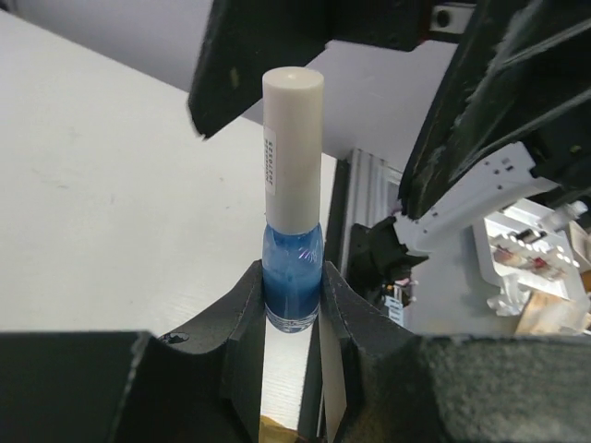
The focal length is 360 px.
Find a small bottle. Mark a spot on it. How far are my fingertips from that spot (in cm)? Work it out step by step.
Where the fingertips would meet: pixel (294, 268), depth ≈ 14.9 cm
Small bottle: pixel (292, 89), depth ≈ 8.2 cm
Forward = object depth − fingertip depth = 8.2 − 14.9 = -6.7 cm
Right of the fingertips ≈ 0.0 cm
Down from the fingertips ≈ -4.8 cm
Distance = √(forward² + right² + down²) = √((-6.7)² + 0.0² + (-4.8)²) = 8.2 cm
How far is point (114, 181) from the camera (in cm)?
55.0
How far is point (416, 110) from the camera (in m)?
0.722
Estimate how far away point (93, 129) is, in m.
0.578
